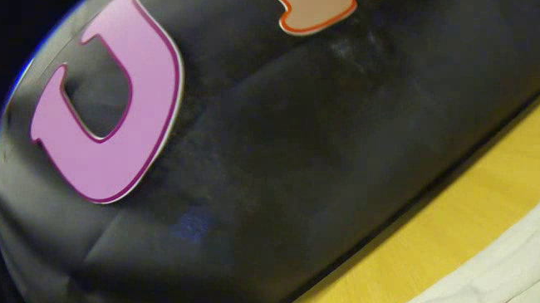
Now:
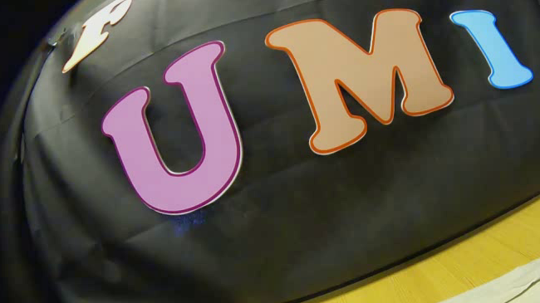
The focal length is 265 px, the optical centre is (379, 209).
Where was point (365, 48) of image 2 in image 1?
out of view
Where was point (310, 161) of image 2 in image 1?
[290, 53]
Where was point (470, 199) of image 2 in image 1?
[509, 80]
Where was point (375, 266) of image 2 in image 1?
[422, 189]
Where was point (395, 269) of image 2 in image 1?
[447, 188]
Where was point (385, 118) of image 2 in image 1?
out of view
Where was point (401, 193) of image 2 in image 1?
[428, 78]
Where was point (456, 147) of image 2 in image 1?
[471, 19]
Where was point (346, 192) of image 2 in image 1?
[353, 86]
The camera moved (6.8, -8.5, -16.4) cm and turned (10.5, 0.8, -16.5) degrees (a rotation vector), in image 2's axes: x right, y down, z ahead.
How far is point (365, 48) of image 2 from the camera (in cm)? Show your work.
In image 1: out of view, so can't triangulate
Depth by eye ≈ 42.8 cm
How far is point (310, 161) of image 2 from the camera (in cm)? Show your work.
In image 1: (290, 53)
Lens distortion: too large to triangulate
Depth by eye ≈ 45.4 cm
